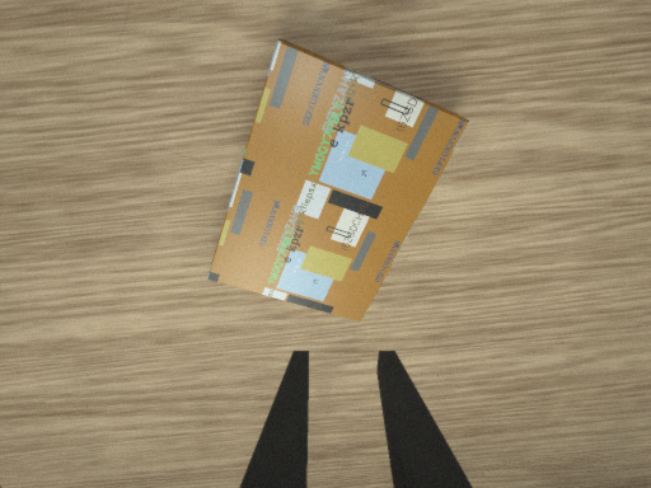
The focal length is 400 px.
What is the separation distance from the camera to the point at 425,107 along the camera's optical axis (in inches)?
8.56

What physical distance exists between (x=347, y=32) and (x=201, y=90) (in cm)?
8.9

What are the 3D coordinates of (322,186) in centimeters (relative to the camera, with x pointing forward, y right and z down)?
(23.7, -0.2, -3.4)

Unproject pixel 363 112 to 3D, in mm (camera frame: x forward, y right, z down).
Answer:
(217, 20, -71)

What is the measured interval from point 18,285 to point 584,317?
0.44 metres

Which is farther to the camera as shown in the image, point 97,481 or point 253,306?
point 97,481

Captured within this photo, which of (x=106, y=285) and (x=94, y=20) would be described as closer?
(x=94, y=20)

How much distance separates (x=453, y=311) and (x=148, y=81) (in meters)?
0.27

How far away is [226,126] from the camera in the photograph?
0.793 ft

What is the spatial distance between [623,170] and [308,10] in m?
0.23

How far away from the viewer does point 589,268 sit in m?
0.30

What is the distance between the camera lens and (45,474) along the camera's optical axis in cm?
39.6

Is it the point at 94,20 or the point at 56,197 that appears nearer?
the point at 94,20

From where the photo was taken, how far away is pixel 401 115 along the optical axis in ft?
0.72

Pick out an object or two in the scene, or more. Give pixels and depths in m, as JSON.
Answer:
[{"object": "box", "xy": [329, 183], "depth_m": 0.236}]

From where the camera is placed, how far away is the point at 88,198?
0.853ft

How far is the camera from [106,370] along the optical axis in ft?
1.09

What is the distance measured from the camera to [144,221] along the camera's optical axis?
0.27m
